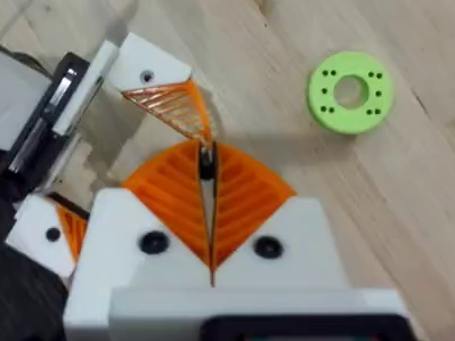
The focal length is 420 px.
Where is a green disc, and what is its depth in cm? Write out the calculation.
Pixel: (355, 64)
Opposite edges: (307, 92), (392, 92)
Size in the image = 392 - 307 = 85 px
True size ≈ 9.0 cm
Depth = focal length * true size / size in the image = 420 * 9.0 / 85 = 44.5 cm
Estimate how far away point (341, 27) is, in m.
0.466
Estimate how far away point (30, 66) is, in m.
0.271
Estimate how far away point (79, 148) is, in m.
0.480
